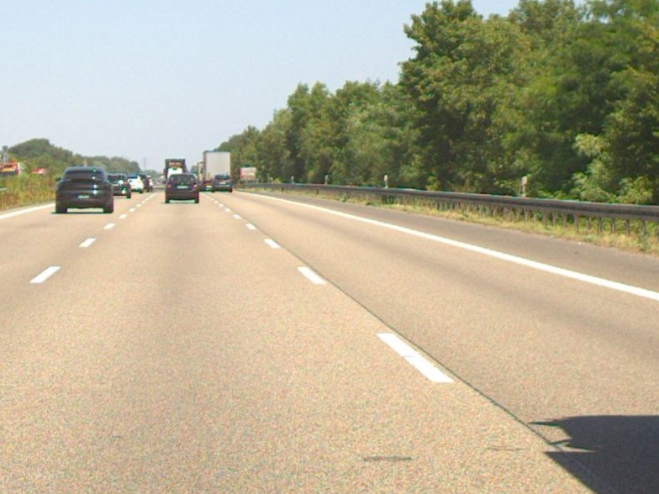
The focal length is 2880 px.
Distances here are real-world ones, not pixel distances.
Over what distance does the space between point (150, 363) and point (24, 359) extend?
1.15m

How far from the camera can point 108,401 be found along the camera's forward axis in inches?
703

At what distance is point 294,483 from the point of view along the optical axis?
13411 mm

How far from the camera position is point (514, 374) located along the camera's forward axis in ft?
66.7

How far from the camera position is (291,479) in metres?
13.6

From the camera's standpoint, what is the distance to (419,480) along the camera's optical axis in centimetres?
1352

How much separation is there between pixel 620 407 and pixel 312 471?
4271mm

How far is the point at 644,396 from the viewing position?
1851cm

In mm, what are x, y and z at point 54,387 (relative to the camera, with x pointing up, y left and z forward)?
(-917, 1807, 18862)

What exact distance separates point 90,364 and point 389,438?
18.4 feet

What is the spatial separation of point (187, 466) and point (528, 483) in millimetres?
1706

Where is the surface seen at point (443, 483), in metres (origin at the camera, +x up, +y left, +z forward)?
(-1.09, -0.53, 13.47)

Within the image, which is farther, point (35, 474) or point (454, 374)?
point (454, 374)

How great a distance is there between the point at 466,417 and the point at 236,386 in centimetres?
260

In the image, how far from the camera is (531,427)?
16.3m

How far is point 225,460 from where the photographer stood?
1434 centimetres

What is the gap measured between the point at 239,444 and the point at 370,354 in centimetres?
702

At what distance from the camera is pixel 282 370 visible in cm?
2036

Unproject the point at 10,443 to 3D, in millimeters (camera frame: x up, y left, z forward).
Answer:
(-1034, 1690, 15222)
